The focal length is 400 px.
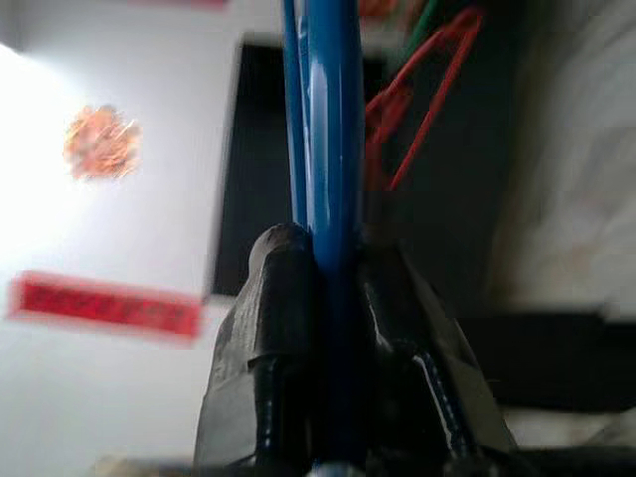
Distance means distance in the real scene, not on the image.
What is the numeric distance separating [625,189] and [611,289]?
0.681 feet

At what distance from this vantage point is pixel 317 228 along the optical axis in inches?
2.89

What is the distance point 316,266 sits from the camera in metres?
0.074

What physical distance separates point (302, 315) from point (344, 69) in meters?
0.042

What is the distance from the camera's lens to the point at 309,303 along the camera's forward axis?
6.5 centimetres

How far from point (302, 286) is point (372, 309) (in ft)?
0.039

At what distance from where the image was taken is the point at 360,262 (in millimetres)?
73

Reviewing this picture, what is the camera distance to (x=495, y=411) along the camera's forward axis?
6.7 centimetres

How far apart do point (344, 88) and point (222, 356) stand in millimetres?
49

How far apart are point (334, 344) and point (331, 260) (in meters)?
0.015

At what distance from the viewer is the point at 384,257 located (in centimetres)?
7.3

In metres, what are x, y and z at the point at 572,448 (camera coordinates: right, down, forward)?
(0.038, 0.032, 0.059)

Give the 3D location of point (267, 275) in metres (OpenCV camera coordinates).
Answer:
(-0.009, 0.008, 0.070)

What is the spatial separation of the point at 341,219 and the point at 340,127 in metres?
0.016

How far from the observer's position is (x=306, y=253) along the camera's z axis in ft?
0.243

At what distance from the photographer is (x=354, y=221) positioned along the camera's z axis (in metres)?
0.074

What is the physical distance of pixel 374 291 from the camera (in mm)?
67

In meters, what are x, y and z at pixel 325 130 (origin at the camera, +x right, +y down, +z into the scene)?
(0.001, -0.018, 0.070)
